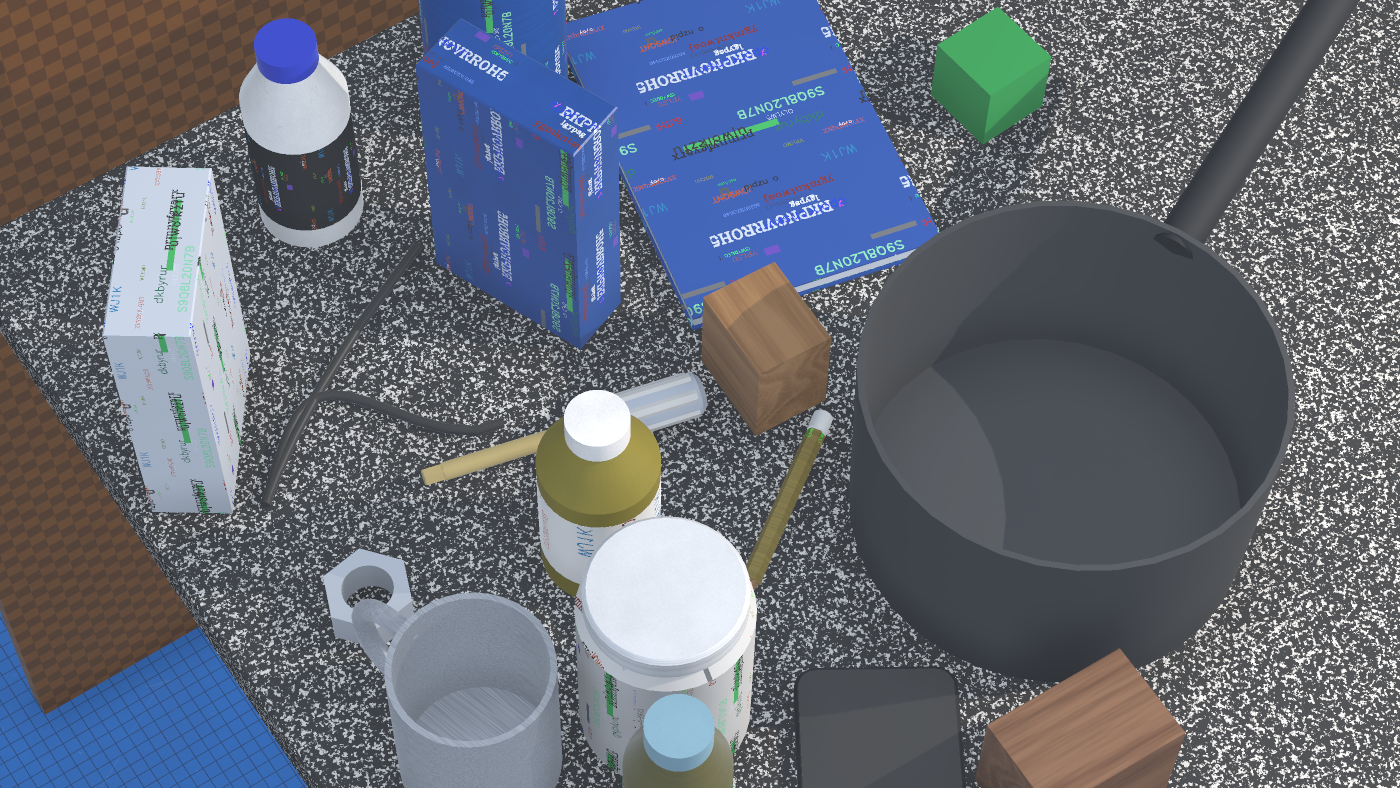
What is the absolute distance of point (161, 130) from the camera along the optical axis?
1885mm

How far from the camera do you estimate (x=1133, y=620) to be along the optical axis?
1354 mm

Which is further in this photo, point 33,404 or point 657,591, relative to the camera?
point 33,404

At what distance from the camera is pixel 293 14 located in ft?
6.164

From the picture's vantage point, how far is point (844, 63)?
1.584m

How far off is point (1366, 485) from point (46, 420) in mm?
972

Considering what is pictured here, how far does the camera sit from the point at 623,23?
62.82 inches

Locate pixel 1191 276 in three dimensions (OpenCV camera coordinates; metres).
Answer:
(0.234, -0.056, 1.415)

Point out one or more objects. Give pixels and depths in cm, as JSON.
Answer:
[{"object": "block", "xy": [765, 348], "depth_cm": 143.1}, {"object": "box", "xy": [178, 338], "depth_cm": 131.2}]

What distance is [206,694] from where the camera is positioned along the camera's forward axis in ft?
7.718

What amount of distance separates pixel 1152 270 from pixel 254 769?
111.0 centimetres

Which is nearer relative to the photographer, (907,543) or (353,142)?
(907,543)

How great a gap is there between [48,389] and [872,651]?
432mm

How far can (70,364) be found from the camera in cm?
148.8

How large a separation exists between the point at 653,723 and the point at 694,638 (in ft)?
0.145

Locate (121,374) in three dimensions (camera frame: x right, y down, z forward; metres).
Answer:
(-0.260, -0.009, 1.338)

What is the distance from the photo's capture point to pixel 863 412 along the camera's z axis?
1345mm

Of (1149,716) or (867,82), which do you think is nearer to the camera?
(1149,716)
